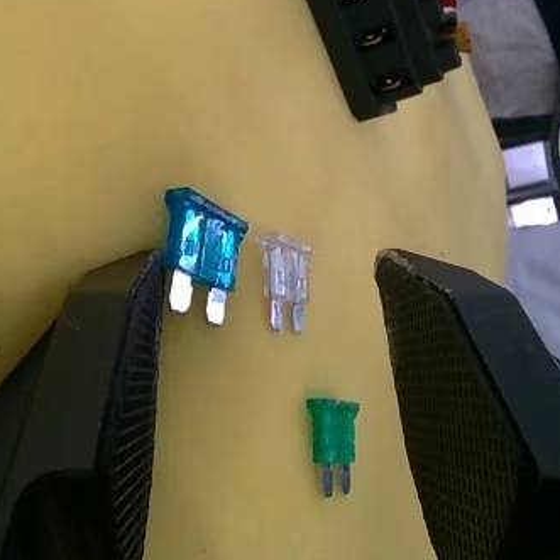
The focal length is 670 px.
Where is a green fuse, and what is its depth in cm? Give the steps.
Location: (325, 432)
Edges: (321, 398), (321, 488)
Apparent size = 488 - 398 = 90 px
True size ≈ 1.9 cm
Depth = focal length · true size / apparent size = 670 · 1.9 / 90 = 14.1 cm
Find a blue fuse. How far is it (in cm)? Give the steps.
Location: (203, 237)
Edges: (184, 312), (209, 199)
Apparent size = √((209 - 184)² + (312 - 199)²) = 116 px
True size ≈ 2.0 cm
Depth = focal length · true size / apparent size = 670 · 2.0 / 116 = 11.6 cm
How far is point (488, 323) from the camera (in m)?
0.069
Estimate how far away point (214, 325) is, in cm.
12.0
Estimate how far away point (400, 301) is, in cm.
9.0
